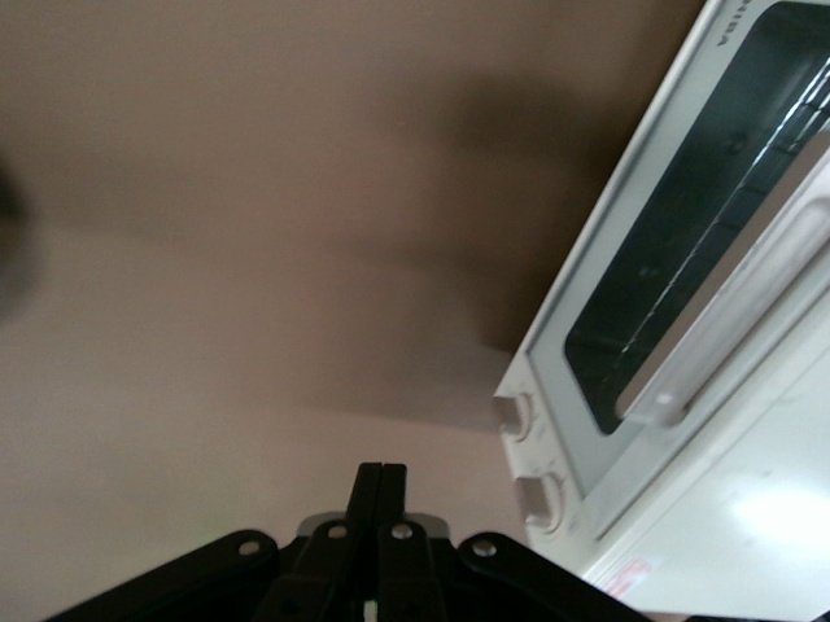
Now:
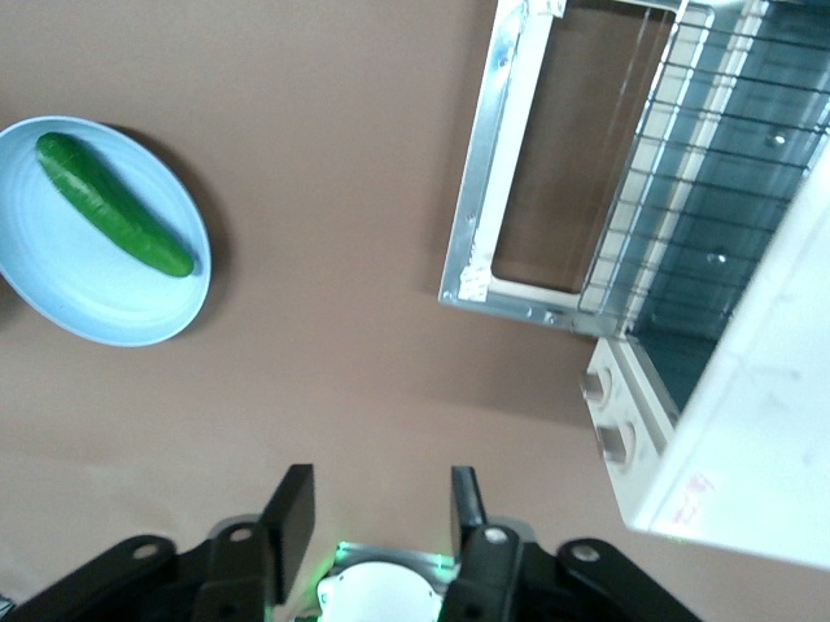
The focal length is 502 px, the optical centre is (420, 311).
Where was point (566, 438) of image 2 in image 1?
[468, 443]
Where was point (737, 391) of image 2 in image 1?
[701, 489]
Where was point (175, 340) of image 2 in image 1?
out of view
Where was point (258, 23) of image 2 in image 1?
out of view
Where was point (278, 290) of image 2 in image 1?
[107, 286]
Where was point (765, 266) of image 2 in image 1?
[773, 366]
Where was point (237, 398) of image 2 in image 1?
[60, 415]
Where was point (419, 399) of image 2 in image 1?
[304, 410]
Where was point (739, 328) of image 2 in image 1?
[723, 430]
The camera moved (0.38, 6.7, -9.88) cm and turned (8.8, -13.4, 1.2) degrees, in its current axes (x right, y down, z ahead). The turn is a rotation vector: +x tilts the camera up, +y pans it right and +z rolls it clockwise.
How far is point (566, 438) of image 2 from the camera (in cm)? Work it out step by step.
Same point in image 1: (468, 443)
Lens distortion: small
Without the rotation = (468, 443) rotated by (-8.8, 13.4, -1.2) degrees = (602, 537)
Parallax in y = 537 - 438 = 99 px
Pixels from centre = 537 - 311 = 226 px
Depth = (focal length × move down - pixels from centre × move ahead) / parallax = (502 × 6.7 - 226 × (-9.88)) / 99 = (3363.4 - (-2232.88)) / 99 = 5596.28 / 99 = 56.5 cm
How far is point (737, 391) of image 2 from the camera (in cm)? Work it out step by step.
Same point in image 1: (701, 489)
Lens distortion: small
Without the rotation = (701, 489) rotated by (-8.8, 13.4, -1.2) degrees = (922, 619)
Parallax in y = 619 - 391 = 228 px
Pixels from centre = 619 - 311 = 308 px
Depth = (focal length × move down - pixels from centre × move ahead) / parallax = (502 × 6.7 - 308 × (-9.88)) / 228 = (3363.4 - (-3043.04)) / 228 = 6406.44 / 228 = 28.1 cm
